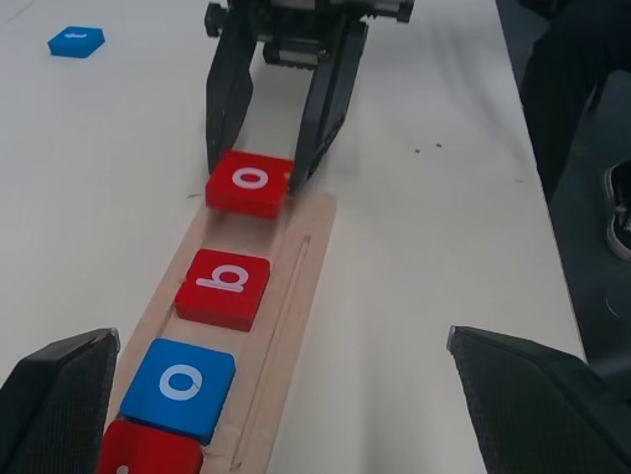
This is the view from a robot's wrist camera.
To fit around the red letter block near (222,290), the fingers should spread 0.029 m.
